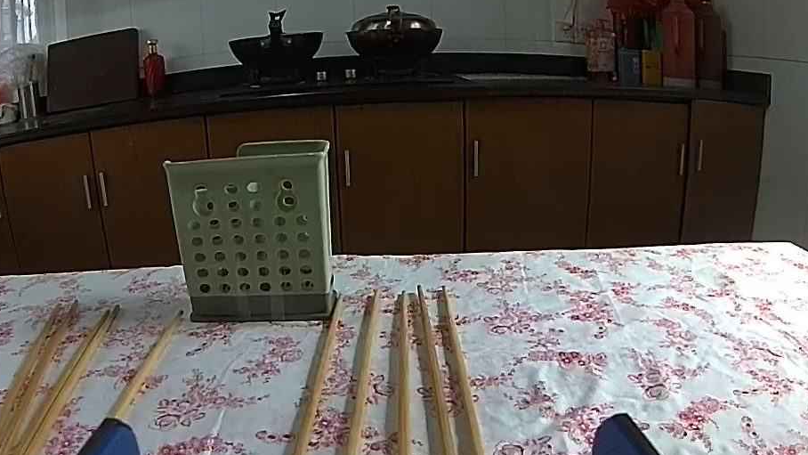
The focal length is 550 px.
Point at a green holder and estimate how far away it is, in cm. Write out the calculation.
Location: (249, 232)
Endpoints: (176, 237), (331, 229)
Size in pixels = √((331 - 176)² + (237 - 229)²) = 155 px
Actual size ≈ 13.1 cm
Distance from the camera = focal length · actual size / size in pixels = 550 · 13.1 / 155 = 46.5 cm
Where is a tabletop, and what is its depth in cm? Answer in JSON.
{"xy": [683, 369], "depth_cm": 35.8}
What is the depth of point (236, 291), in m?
0.459
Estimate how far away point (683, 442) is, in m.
0.283
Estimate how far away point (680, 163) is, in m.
1.610
